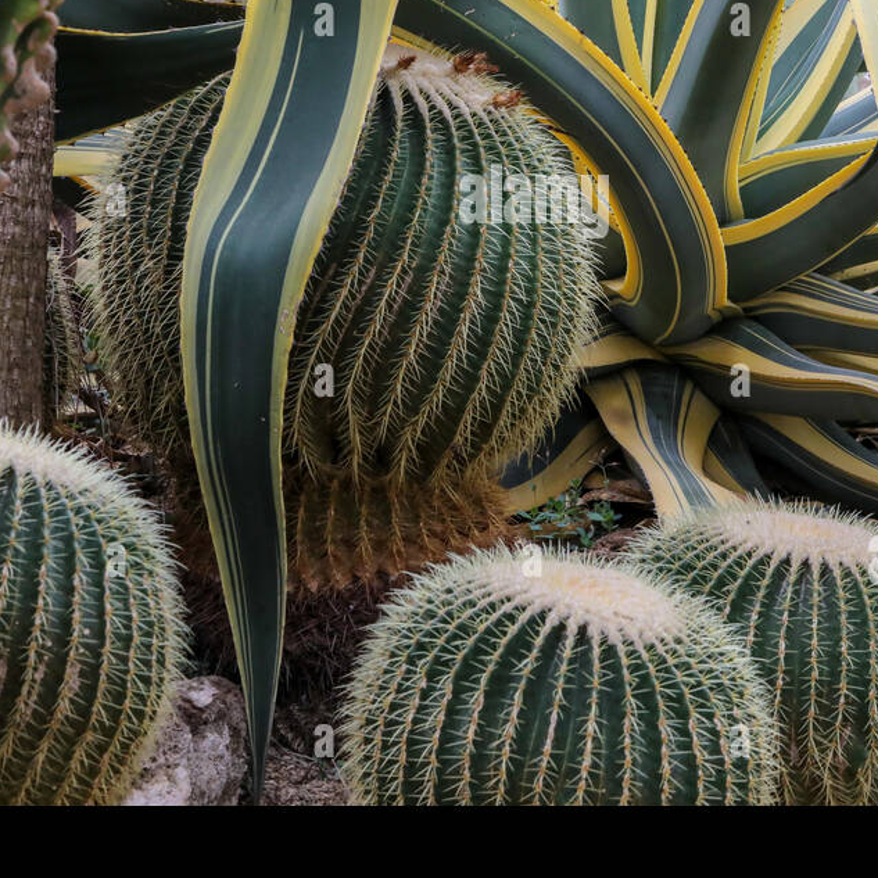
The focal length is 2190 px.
Question: What's the length of the vector from the rock at (222,756) to the yellow-striped agave leaf at (283,217)?
A) 1.22 metres B) 0.62 metres
Answer: B) 0.62 metres

Question: At what distance from the camera does the yellow-striped agave leaf at (283,217) appear?
A) 1.22 metres B) 1.99 metres
Answer: B) 1.99 metres

